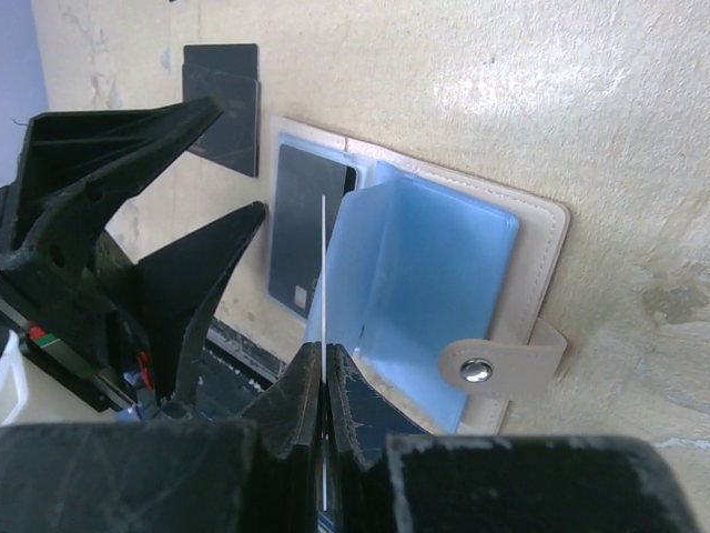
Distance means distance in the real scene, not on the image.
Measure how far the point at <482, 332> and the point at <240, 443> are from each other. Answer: 6.4 in.
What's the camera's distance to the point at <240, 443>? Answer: 1.3 in.
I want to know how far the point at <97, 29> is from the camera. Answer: 16.0 in.
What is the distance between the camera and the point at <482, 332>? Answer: 7.3 in.
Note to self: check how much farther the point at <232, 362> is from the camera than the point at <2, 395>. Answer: 7.6 in.
